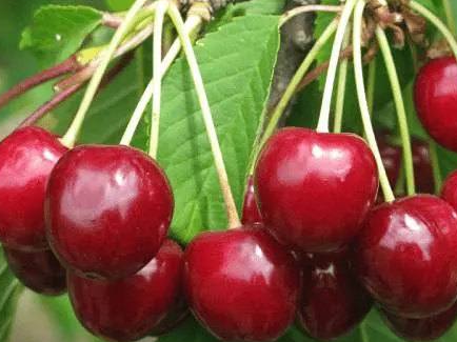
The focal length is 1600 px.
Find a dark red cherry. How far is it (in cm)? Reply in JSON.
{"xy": [107, 210], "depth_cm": 26.6}
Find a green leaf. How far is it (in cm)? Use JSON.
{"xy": [232, 116], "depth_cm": 29.7}
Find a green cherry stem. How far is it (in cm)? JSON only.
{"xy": [206, 116], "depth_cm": 28.8}
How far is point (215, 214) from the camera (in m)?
0.293
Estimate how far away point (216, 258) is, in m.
0.276
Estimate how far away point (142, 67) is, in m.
0.345
